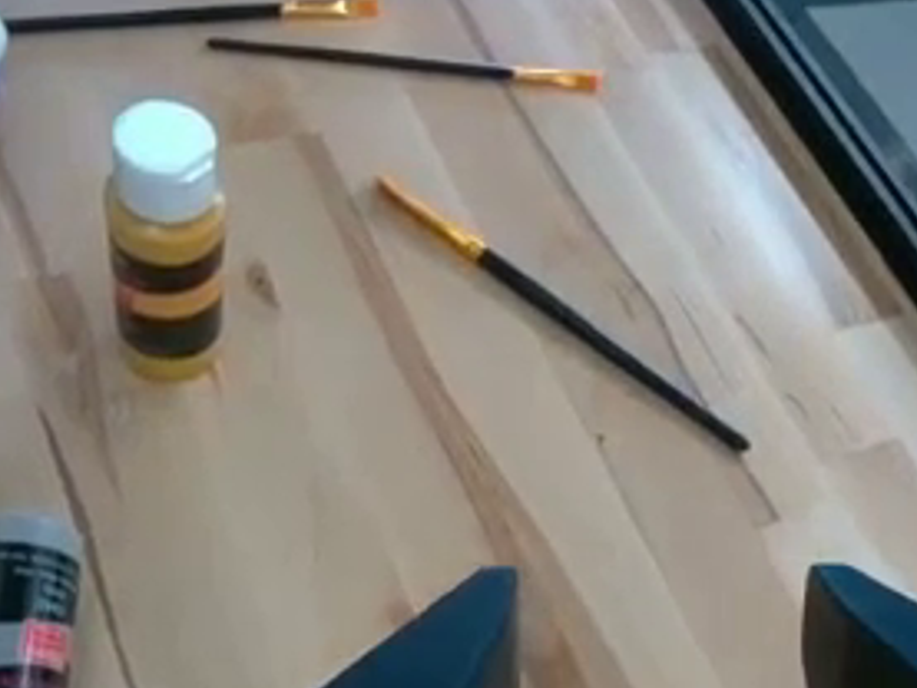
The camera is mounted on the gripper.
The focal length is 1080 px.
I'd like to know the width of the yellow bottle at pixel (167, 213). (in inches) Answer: 1.2 in.
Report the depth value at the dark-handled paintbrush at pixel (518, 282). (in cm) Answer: 42.5 cm.
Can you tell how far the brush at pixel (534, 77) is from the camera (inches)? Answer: 19.3 in.
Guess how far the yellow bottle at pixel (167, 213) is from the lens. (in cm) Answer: 29.9 cm.
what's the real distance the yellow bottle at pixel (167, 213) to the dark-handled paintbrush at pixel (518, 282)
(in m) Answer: 0.154 m.
